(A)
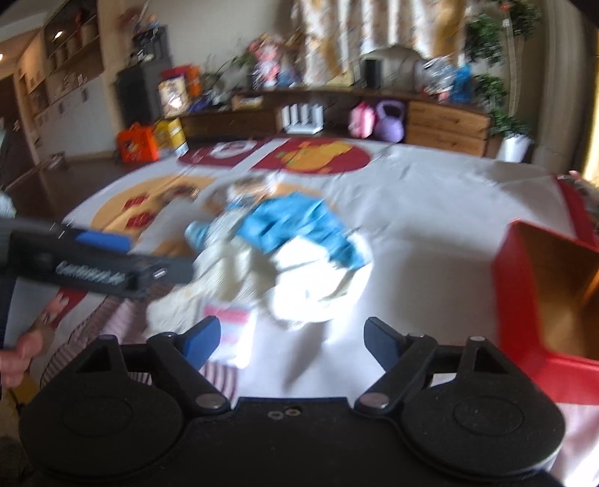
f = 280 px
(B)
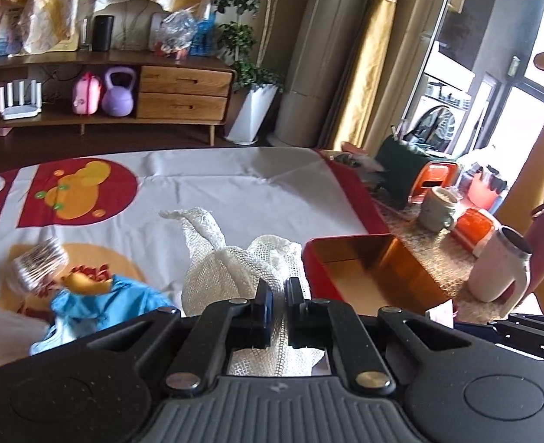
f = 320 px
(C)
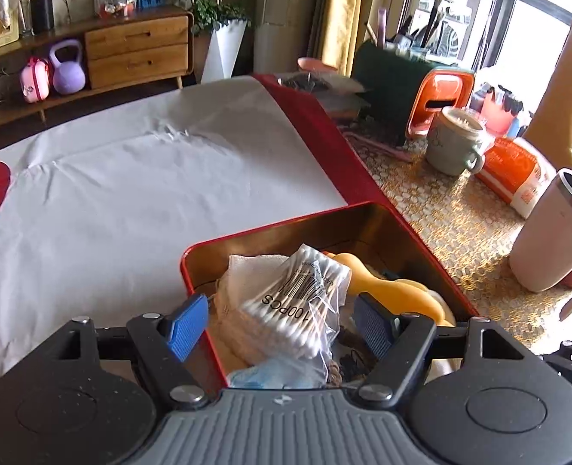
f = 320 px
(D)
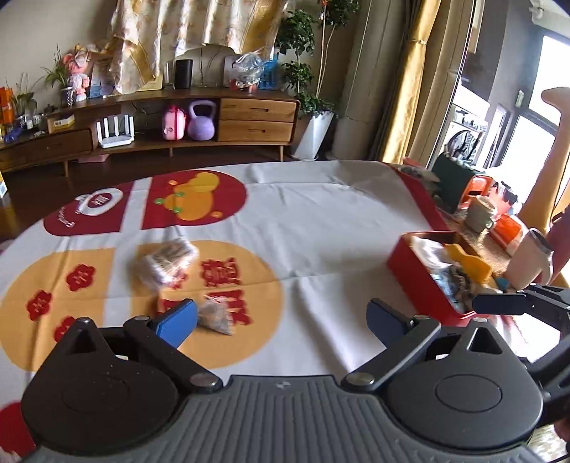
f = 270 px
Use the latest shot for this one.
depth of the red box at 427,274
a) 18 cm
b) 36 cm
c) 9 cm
b
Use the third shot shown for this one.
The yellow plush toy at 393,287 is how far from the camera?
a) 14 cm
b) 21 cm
b
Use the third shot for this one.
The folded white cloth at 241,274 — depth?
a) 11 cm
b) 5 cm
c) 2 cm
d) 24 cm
d
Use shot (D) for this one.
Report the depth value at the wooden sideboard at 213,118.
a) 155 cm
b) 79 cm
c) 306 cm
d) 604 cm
a
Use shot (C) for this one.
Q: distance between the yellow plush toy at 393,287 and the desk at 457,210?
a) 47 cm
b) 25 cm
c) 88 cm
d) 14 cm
b
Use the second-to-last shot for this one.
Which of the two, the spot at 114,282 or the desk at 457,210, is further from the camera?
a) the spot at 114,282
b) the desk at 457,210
b
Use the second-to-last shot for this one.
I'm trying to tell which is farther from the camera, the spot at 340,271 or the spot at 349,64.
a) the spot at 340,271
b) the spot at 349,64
b
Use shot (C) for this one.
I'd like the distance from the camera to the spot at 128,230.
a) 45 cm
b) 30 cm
b
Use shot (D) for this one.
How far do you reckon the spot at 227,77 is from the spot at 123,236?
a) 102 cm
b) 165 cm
b
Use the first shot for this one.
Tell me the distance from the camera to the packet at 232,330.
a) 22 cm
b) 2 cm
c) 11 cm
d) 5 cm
a
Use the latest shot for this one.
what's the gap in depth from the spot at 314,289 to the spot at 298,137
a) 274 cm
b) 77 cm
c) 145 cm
c
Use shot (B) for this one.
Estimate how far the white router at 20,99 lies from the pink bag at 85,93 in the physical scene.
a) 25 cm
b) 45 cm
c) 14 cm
b
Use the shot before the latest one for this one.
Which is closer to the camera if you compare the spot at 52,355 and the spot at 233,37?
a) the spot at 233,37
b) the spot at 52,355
b
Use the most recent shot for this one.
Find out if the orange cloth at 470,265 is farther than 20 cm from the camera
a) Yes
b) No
a
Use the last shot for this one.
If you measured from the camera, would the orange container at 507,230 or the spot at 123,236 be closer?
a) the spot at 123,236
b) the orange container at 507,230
a
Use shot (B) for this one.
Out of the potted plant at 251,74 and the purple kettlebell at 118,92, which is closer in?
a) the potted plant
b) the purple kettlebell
b
